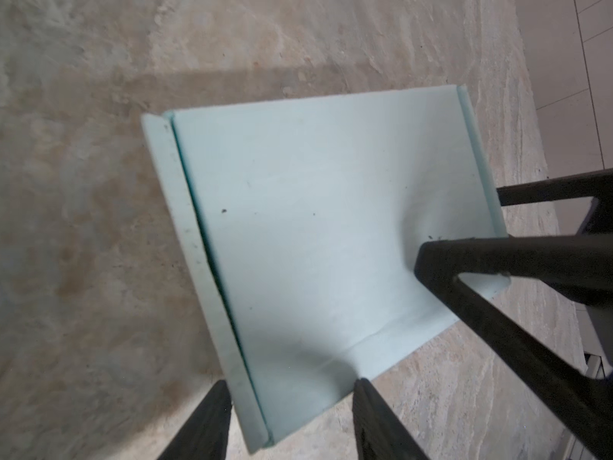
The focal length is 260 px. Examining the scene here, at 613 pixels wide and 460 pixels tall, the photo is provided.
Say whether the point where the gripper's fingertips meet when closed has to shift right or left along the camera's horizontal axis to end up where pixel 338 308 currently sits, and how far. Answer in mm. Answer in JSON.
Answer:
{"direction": "right", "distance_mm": 18}

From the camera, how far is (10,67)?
89 mm

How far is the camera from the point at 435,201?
0.417 feet

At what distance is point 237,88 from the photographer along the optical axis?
139 millimetres

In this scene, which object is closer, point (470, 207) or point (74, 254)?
point (74, 254)

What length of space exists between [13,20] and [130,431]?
0.150 meters

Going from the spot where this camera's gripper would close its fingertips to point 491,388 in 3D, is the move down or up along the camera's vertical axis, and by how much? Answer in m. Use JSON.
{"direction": "down", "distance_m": 0.092}

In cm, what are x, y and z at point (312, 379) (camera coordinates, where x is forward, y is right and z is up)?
(8.7, 0.2, -4.9)

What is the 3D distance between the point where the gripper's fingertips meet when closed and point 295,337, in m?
0.022

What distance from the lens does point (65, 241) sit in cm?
9.1

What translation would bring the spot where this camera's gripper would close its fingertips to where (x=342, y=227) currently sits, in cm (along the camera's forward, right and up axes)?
(1.1, 2.0, 5.6)

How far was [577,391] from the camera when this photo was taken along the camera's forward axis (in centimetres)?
7.8

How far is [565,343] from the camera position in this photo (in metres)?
0.397

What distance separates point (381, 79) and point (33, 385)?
0.837 ft

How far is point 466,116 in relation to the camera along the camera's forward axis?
146 millimetres

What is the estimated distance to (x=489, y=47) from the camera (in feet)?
1.110

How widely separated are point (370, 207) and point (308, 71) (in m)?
0.107

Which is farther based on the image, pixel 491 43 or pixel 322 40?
pixel 491 43

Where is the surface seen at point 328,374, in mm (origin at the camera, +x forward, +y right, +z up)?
(90, 8, -49)

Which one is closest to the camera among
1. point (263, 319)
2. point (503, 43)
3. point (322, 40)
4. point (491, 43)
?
point (263, 319)

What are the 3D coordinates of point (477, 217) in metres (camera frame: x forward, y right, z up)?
(0.140, 0.089, 0.005)

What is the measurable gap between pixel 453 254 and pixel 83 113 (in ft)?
0.496

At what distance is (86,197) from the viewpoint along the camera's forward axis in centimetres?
9.6

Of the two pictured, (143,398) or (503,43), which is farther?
(503,43)

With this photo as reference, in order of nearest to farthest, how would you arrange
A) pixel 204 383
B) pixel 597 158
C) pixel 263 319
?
1. pixel 263 319
2. pixel 204 383
3. pixel 597 158

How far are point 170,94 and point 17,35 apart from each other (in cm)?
5.1

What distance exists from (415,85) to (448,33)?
0.313 feet
